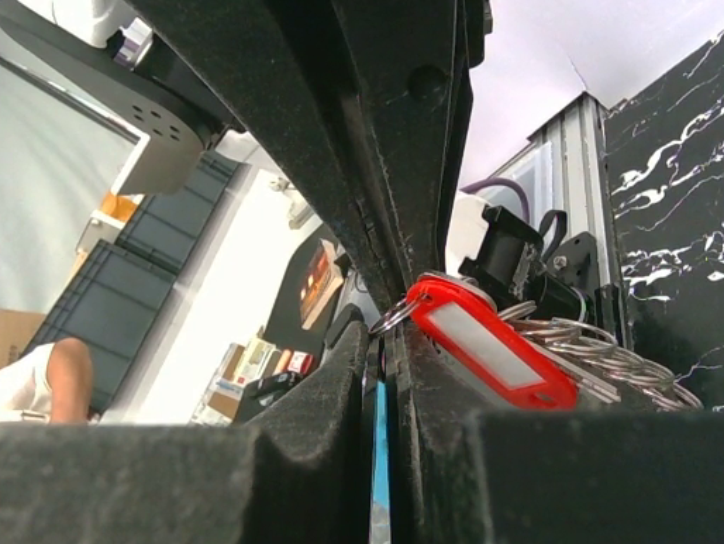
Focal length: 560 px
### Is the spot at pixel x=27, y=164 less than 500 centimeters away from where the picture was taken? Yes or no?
yes

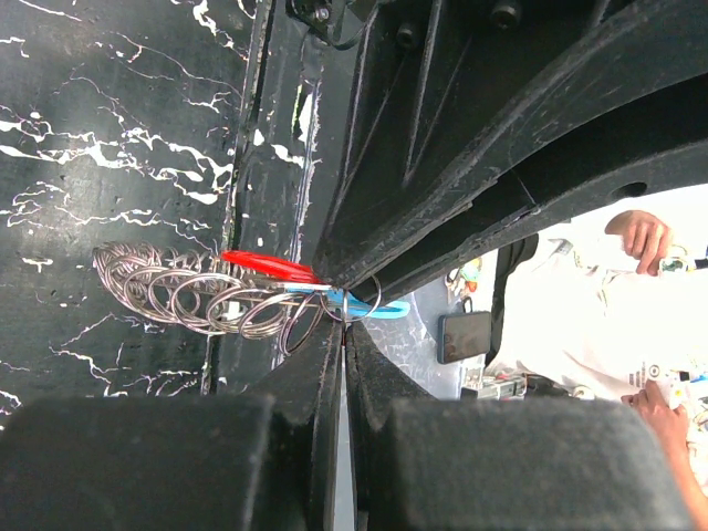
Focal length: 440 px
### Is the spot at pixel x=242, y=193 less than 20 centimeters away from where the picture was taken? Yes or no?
no

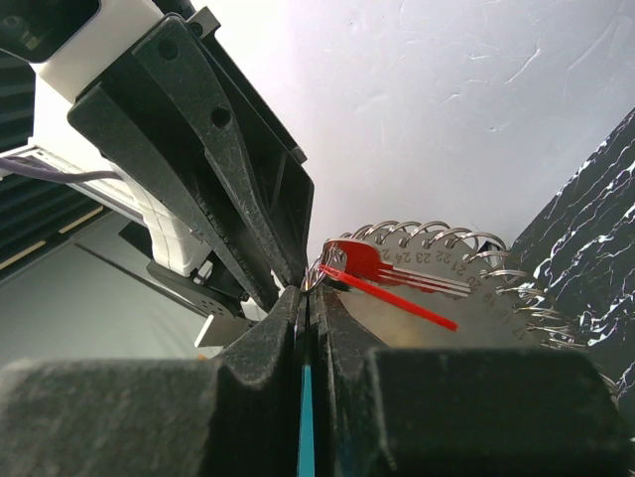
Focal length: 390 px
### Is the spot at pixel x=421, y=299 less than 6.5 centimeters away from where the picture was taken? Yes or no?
no

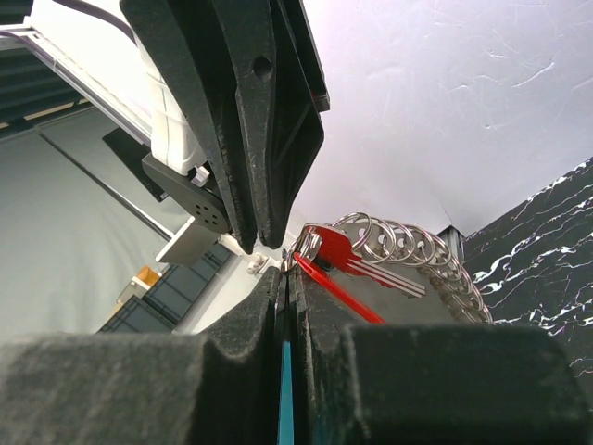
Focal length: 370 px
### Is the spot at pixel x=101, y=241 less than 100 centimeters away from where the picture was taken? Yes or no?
no

